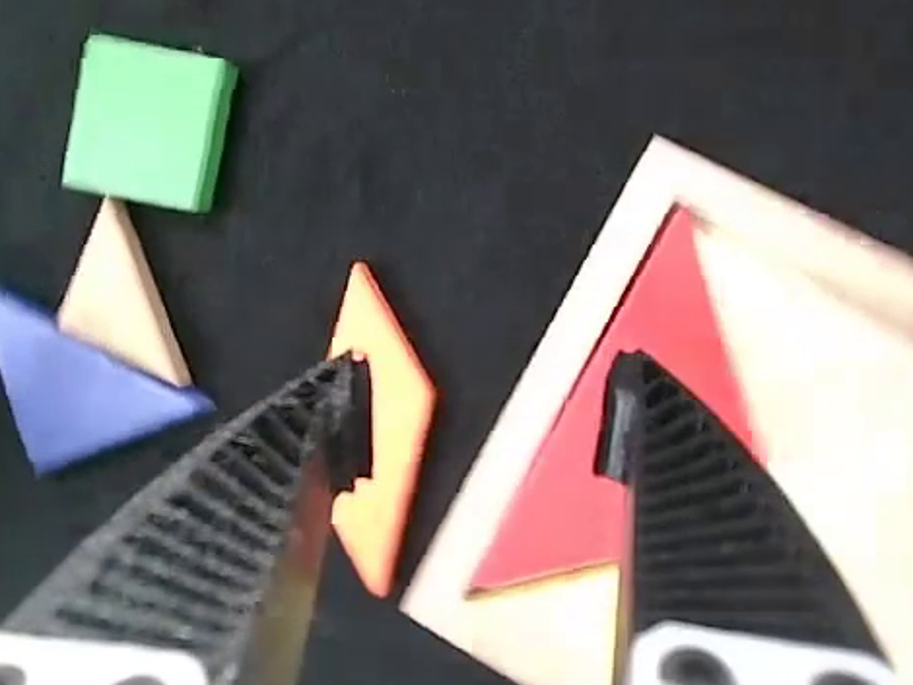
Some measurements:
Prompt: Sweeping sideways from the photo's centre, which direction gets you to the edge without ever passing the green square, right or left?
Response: Right.

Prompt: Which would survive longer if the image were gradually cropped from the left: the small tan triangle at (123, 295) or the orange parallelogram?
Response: The orange parallelogram.

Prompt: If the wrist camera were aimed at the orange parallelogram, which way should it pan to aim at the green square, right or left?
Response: Left.

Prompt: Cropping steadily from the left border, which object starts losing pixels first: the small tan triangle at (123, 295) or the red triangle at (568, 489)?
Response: The small tan triangle.

